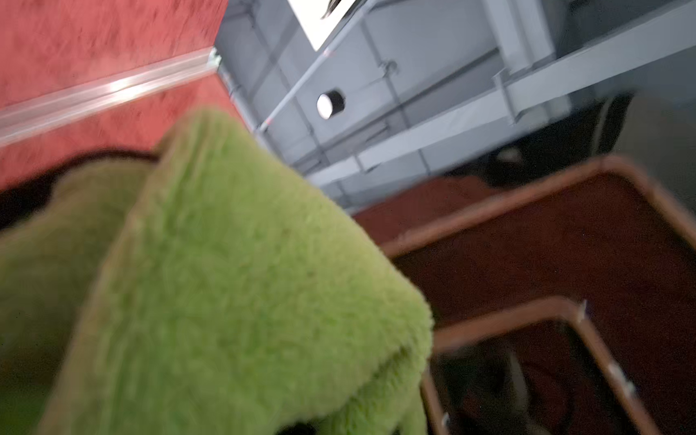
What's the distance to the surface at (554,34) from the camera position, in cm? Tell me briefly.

The surface at (554,34) sits 141.5 cm from the camera.

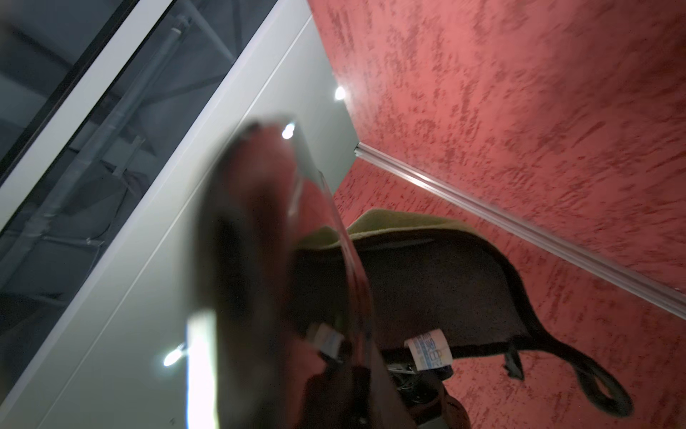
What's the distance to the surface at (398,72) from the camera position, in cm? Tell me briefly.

The surface at (398,72) sits 43.7 cm from the camera.

